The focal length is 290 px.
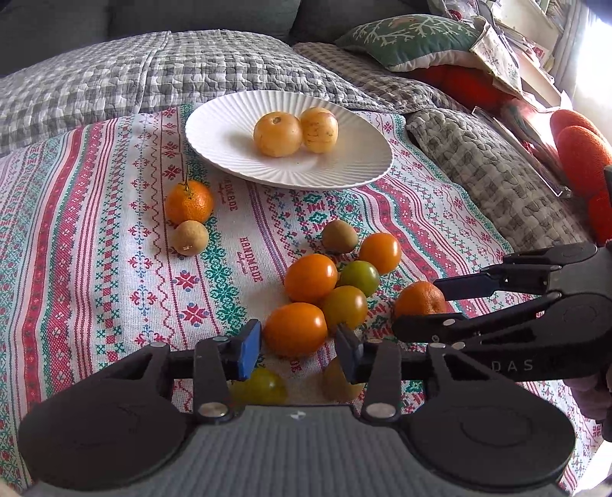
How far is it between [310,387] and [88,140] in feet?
1.150

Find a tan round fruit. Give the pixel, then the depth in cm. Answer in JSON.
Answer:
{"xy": [189, 237], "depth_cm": 18.5}

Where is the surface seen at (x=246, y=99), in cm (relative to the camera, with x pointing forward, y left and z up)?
(30.6, 6.3, 19.9)

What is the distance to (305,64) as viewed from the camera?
0.407 m

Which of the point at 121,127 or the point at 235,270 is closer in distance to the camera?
the point at 235,270

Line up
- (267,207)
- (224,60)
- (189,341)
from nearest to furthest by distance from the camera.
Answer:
(189,341)
(267,207)
(224,60)

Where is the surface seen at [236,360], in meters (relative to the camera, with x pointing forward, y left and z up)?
(0.099, 0.022, -0.036)

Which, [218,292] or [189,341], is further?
[218,292]

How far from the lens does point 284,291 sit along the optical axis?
0.195 metres

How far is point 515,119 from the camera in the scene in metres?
0.436

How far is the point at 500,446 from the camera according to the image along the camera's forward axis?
39 mm

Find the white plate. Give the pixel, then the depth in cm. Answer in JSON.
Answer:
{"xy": [230, 126], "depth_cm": 28.0}

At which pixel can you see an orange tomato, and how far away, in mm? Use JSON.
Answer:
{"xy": [295, 329], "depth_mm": 154}

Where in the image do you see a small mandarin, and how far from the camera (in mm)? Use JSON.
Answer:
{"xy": [188, 202], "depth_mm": 194}

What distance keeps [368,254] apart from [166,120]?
291 millimetres

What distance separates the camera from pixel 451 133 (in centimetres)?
36.6

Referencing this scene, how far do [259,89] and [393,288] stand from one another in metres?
0.323

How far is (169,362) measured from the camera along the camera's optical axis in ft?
0.291

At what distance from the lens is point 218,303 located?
179mm

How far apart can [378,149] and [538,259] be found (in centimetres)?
19.5

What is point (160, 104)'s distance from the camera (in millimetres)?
306

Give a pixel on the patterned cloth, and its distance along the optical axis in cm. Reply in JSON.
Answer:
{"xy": [96, 237], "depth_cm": 18.1}
